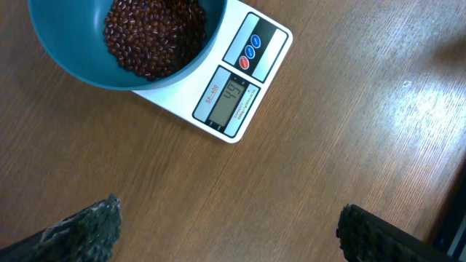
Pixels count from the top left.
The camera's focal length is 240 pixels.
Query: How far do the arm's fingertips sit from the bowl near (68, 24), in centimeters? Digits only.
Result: 24.8
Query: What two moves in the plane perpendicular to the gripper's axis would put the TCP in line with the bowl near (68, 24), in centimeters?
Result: left 16.0 / up 6.6
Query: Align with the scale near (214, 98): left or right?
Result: left
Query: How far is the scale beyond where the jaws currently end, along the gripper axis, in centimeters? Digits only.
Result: 19.0
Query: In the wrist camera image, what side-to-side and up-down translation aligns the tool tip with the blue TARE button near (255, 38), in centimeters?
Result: right 2.5 / up 4.8
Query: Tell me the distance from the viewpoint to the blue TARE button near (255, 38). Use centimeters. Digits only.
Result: 27.6
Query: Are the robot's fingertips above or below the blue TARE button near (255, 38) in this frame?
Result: below
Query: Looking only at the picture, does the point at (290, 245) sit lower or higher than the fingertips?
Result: lower
